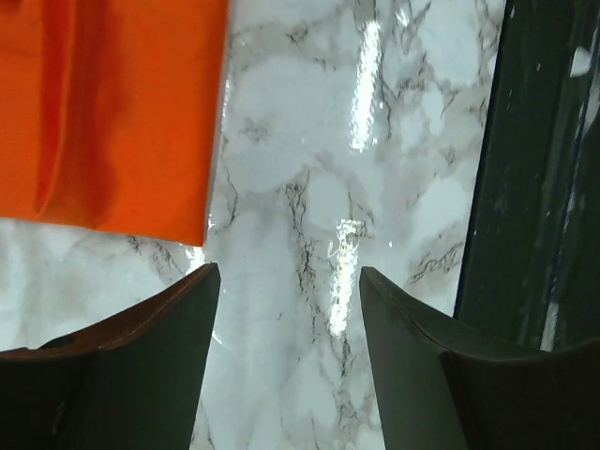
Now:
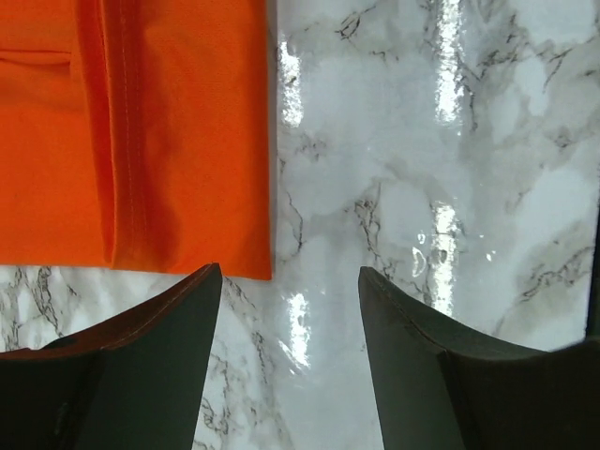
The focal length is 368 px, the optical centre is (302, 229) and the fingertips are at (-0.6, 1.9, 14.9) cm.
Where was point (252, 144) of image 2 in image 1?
[202, 117]
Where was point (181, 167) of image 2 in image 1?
[128, 127]
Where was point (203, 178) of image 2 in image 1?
[150, 143]
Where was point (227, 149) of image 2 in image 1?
[178, 118]
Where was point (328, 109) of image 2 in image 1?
[272, 100]
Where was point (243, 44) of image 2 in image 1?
[206, 25]
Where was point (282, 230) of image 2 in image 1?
[217, 202]
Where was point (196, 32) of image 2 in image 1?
[163, 3]
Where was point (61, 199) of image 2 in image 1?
out of view
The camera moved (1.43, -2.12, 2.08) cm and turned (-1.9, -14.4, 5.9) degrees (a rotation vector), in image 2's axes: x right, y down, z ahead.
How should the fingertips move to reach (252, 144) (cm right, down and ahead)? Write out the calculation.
In image 1: (202, 117)
Lens distortion: small
Corrected for the turn = (202, 117) rotated by (1.9, 14.4, -5.9) degrees = (285, 114)
Shift in x = 285 - 252 = 33 px
Pixels from centre = 285 - 302 = -17 px
Depth = (focal length · move right - pixels from centre · move ahead) / shift = (368 · 1.43 - (-17) · 2.08) / 33 = (526.24 - (-35.36)) / 33 = 561.6 / 33 = 17.0 cm
Right of the camera = (x - centre x) · depth / focal length = (252 - 302) · 17.0 / 368 = -2.3 cm
Down from the camera = (y - centre y) · depth / focal length = (144 - 229) · 17.0 / 368 = -3.9 cm
Offset = (right, down, depth) - fingertips = (-2.3, -3.9, 17.0) - (-0.6, 1.9, 14.9) = (-1.7, -5.8, 2.1) cm
Between the fingers? no
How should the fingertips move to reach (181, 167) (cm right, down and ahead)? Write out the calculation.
In image 1: (128, 127)
Lens distortion: small
Corrected for the turn = (128, 127) rotated by (1.9, 14.4, -5.9) degrees = (221, 135)
Shift in x = 221 - 181 = 40 px
Pixels from centre = 221 - 302 = -81 px
Depth = (focal length · move right - pixels from centre · move ahead) / shift = (368 · 1.43 - (-81) · 2.08) / 40 = (526.24 - (-168.48)) / 40 = 694.72 / 40 = 17.4 cm
Right of the camera = (x - centre x) · depth / focal length = (181 - 302) · 17.4 / 368 = -5.7 cm
Down from the camera = (y - centre y) · depth / focal length = (167 - 229) · 17.4 / 368 = -2.9 cm
Offset = (right, down, depth) - fingertips = (-5.7, -2.9, 17.4) - (-0.6, 1.9, 14.9) = (-5.1, -4.8, 2.5) cm
Between the fingers? no
